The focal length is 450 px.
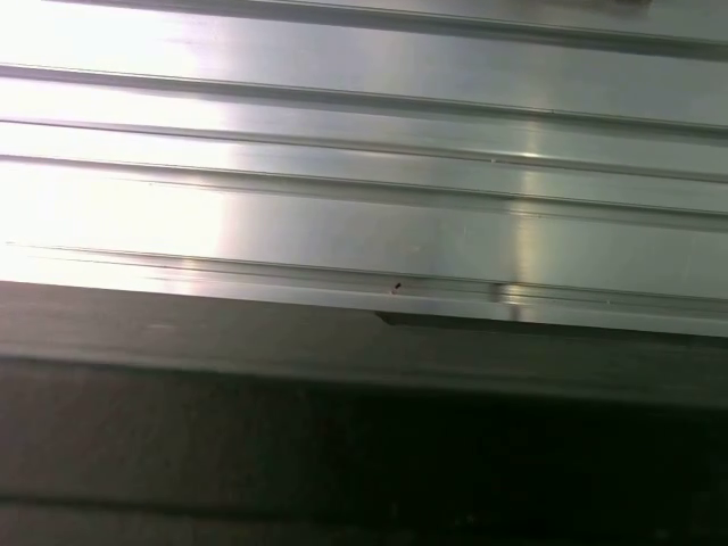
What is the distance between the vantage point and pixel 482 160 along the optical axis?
0.662ft

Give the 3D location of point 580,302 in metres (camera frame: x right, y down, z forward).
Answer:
(0.103, 0.011, 0.212)

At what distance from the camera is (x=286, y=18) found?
0.651ft

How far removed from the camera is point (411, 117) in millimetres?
200

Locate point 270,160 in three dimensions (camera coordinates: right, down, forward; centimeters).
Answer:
(-4.1, -5.3, 20.1)

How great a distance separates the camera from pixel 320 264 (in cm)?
20.9

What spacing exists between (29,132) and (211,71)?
0.085 metres

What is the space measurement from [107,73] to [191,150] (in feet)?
0.162

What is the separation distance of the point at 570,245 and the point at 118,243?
21.0 centimetres

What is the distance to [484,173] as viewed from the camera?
20.2cm

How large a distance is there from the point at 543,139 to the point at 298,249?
0.121m

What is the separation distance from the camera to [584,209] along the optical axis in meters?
0.207

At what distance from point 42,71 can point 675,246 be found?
0.299m

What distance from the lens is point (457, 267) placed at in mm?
213

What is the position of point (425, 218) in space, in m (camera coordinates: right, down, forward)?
(0.029, -0.028, 0.208)

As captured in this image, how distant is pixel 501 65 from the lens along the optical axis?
200mm

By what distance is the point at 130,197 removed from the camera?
20.1cm

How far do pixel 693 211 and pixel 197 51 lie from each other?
0.773 ft
